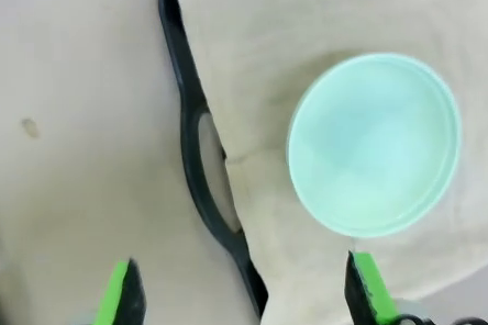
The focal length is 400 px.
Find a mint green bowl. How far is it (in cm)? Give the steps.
Position in the image: (374, 137)
Opposite edges: (374, 54), (374, 236)
Size in the image = 236 - 54 = 182 px
Actual size ≈ 11.3 cm
Depth = focal length · actual size / size in the image = 400 · 11.3 / 182 = 24.8 cm
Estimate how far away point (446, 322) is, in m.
0.362
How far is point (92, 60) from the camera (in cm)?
23.9
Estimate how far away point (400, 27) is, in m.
0.267
